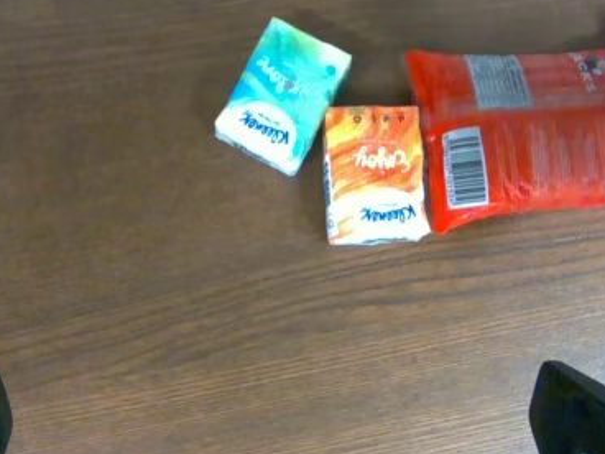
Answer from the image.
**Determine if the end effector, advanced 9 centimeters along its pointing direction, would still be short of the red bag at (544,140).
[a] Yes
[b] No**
a

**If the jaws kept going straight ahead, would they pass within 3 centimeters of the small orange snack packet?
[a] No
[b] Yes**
a

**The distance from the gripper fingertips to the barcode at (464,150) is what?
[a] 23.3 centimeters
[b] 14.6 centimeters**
a

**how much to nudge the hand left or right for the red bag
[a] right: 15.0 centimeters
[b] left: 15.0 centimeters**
a

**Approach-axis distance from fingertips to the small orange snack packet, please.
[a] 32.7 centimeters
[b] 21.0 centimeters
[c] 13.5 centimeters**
b

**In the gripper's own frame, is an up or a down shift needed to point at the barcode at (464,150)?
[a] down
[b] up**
a

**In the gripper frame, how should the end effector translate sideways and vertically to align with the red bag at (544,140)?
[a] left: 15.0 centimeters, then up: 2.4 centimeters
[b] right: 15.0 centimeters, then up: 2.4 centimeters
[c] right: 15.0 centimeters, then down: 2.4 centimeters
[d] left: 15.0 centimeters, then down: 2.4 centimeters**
c

